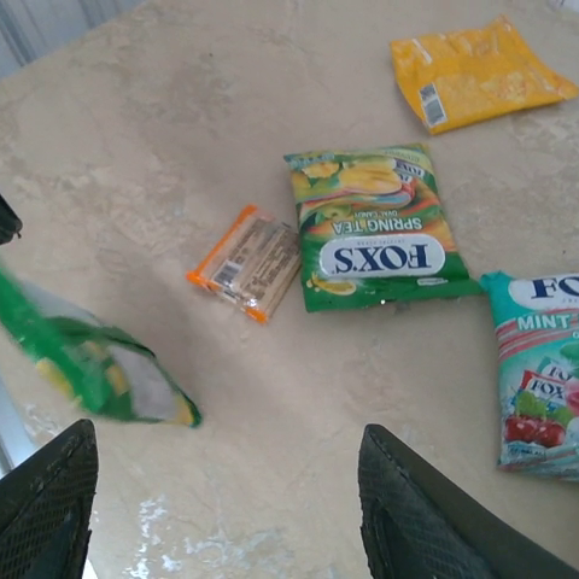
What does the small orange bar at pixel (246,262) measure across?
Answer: I'd say 7.3 cm.
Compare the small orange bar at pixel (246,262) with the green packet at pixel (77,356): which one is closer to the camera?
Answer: The green packet is the nearer one.
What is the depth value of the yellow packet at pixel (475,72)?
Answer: The camera is 47.5 cm from the yellow packet at pixel (475,72).
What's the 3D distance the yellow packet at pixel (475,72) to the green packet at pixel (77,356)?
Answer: It comes to 47.7 cm.
